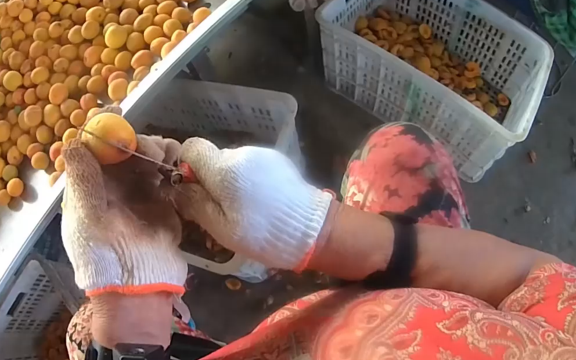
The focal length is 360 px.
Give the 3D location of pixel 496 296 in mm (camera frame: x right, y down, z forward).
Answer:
(172, 88, 242)

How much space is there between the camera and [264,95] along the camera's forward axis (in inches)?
26.91

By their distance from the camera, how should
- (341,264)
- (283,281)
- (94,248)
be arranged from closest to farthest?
(94,248) → (341,264) → (283,281)

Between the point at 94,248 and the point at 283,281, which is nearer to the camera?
the point at 94,248

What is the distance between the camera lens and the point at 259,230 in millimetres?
239

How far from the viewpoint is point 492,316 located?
0.591 ft

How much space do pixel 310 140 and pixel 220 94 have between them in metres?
0.342

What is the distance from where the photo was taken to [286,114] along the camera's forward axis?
67.2 centimetres

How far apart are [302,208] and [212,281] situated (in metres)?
0.667

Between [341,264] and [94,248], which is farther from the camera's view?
[341,264]

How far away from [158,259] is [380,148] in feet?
0.900

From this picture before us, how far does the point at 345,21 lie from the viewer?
0.853m

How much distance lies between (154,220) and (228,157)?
0.244 feet

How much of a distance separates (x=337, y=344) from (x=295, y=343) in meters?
0.049

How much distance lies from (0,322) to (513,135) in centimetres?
125.3

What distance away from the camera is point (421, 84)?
710 millimetres

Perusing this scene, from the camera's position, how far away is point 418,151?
37.9 centimetres

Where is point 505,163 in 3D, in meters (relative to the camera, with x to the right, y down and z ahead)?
(0.614, -0.061, 0.863)

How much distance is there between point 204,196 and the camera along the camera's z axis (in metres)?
0.243

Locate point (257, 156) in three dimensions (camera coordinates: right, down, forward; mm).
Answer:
(-21, -17, 252)

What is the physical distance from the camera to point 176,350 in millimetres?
406

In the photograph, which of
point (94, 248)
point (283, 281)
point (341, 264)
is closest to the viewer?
point (94, 248)
